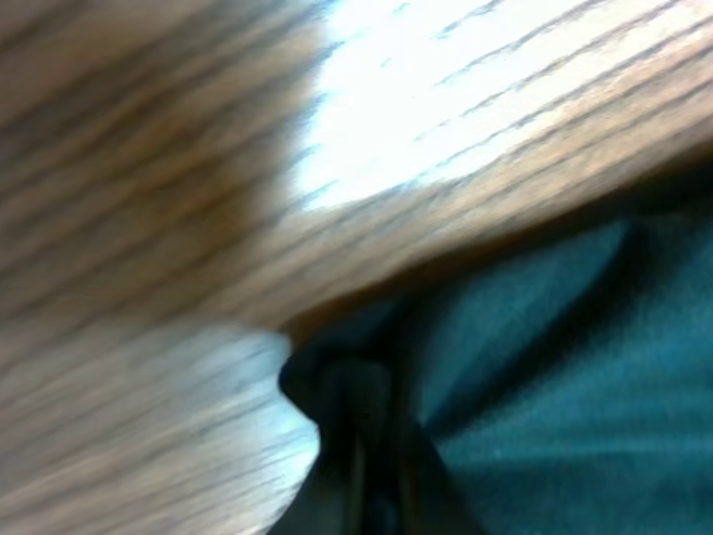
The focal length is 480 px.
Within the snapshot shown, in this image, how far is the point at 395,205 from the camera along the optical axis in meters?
0.10

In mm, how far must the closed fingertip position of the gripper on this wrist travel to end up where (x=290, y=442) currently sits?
34

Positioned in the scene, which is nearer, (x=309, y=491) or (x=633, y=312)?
(x=309, y=491)

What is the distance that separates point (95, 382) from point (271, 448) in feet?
0.14

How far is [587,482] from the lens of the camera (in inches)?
5.57

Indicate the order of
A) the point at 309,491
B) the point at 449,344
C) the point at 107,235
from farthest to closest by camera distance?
the point at 449,344 → the point at 107,235 → the point at 309,491

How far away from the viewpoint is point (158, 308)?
9.6cm

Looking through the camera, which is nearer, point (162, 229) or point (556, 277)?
point (162, 229)

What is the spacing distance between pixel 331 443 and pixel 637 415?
100 millimetres

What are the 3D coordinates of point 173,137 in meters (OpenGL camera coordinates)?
(-0.031, 0.022, -0.083)

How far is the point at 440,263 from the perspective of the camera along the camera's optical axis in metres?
0.11

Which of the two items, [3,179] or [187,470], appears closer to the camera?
[3,179]

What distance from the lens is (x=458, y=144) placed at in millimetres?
96

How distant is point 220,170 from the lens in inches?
3.44

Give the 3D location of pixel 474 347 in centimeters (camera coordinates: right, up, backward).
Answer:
(2.8, -1.9, -11.3)

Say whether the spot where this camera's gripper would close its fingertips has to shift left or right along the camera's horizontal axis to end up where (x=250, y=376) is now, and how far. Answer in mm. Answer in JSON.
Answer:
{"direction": "left", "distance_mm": 28}

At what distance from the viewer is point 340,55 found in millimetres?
84

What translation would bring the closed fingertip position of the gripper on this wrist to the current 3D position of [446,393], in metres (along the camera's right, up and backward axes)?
(0.018, 0.004, -0.021)

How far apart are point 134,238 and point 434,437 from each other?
83mm

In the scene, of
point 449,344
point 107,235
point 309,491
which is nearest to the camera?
point 309,491

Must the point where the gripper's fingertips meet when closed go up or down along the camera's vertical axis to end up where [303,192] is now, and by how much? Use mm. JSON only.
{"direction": "up", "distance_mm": 48}

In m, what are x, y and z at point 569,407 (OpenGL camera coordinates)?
(0.056, -0.037, -0.123)

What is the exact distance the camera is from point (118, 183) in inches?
3.32

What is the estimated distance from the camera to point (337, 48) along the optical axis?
8.3 cm

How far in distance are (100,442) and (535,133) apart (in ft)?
0.38

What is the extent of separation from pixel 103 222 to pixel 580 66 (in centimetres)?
9.6

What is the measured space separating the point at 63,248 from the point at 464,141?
77mm
